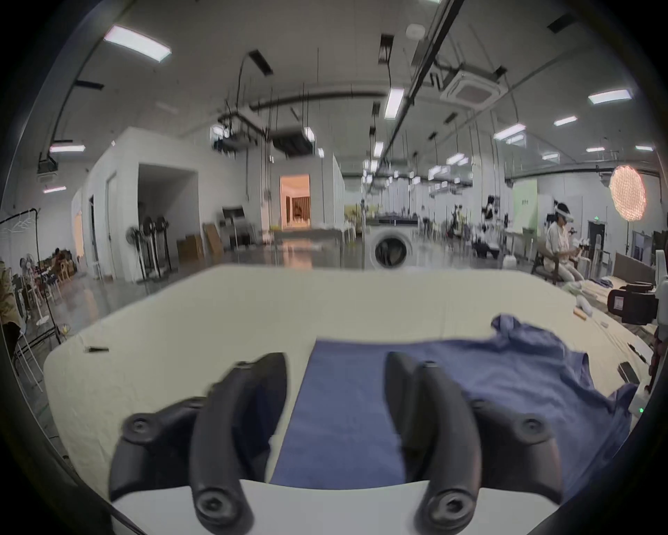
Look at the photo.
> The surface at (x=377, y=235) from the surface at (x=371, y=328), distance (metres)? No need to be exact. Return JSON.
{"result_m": 1.64}
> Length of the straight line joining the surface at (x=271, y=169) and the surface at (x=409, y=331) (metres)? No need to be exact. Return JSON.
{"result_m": 7.49}
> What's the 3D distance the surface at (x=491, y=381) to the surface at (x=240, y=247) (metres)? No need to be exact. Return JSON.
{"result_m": 6.26}
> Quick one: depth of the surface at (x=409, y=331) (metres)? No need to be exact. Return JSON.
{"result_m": 0.46}
